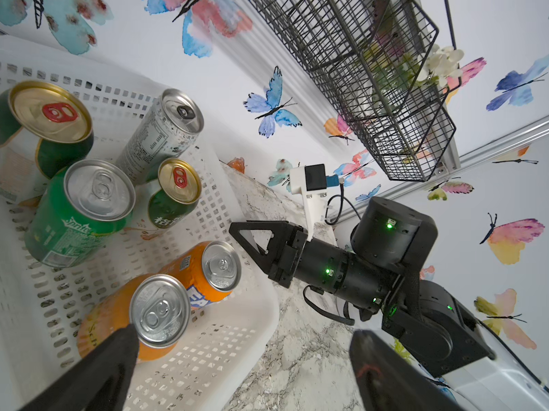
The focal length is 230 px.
If the hand sits mid-frame, which side of it, right or left, has more room to spare because of the silver can at pixel (170, 127)?
[a] right [b] left
a
Which of the bright green can at pixel (88, 200) or the orange can at pixel (207, 269) survives longer if the picture is cropped upward from its bottom?
[a] the bright green can [b] the orange can
a
If you crop this photo from the top edge downward, is the bright green can at pixel (88, 200) the last of the two to be cut away, compared with the orange can at pixel (207, 269)?
[a] yes [b] no
b
To help someone find the orange can at pixel (207, 269), should I tell them to look left of the bright green can at pixel (88, 200) in the image?
[a] yes [b] no
b
Explaining to a person looking back at the camera: is the orange can at pixel (207, 269) on their right or left relative to the bright green can at pixel (88, 200)?
[a] left [b] right
a
Of the two upright gridlines in a rule-of-thirds overlay, which one, right or left, is more distant from the silver can at pixel (170, 127)?
[a] left [b] right
b
